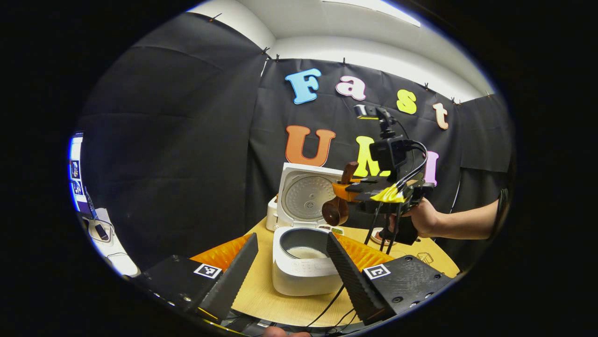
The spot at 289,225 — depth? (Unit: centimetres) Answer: 62.3 cm
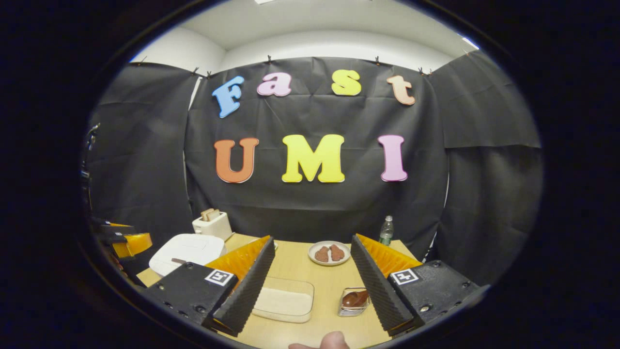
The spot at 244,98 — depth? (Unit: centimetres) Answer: 87.6 cm
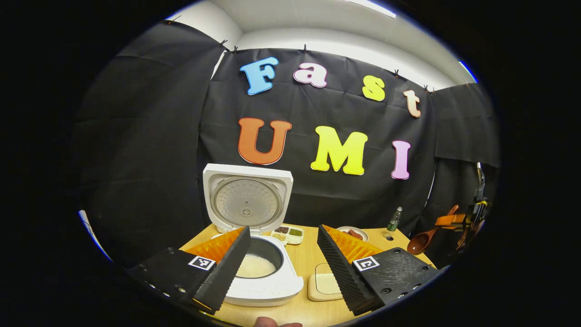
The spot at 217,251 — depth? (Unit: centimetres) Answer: 8.1 cm
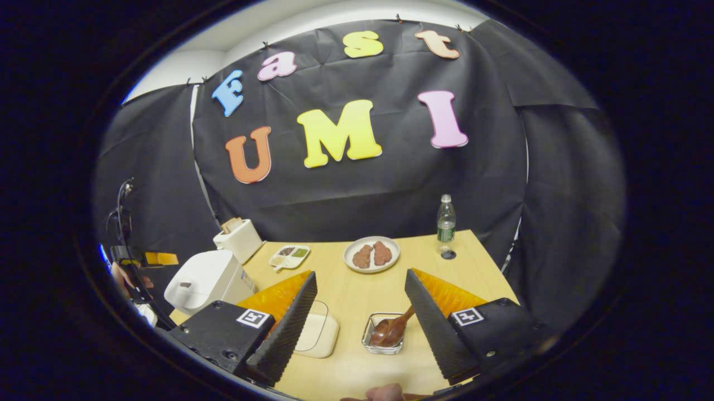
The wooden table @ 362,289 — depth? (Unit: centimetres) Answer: 47.6 cm
